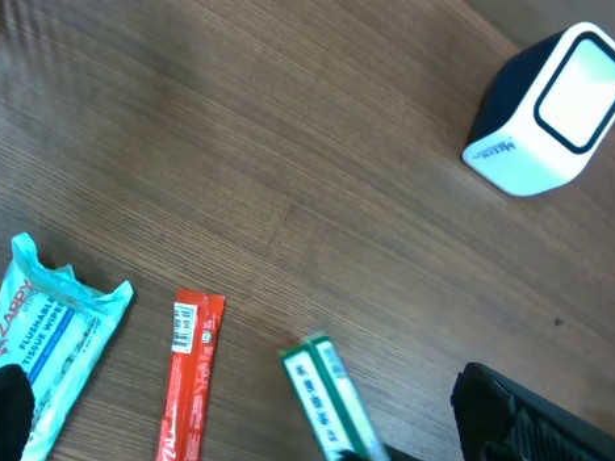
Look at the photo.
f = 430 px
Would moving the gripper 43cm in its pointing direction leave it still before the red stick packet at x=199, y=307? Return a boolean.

False

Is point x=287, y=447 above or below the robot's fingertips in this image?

In the image, point x=287, y=447 is below the robot's fingertips.

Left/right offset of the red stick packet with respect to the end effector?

Estimate: 3.2cm to the left.

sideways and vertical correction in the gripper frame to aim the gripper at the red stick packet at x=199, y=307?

Go 3.2cm to the left and 10.2cm down.

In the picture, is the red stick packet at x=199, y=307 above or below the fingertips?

In the picture, the red stick packet at x=199, y=307 is above the fingertips.

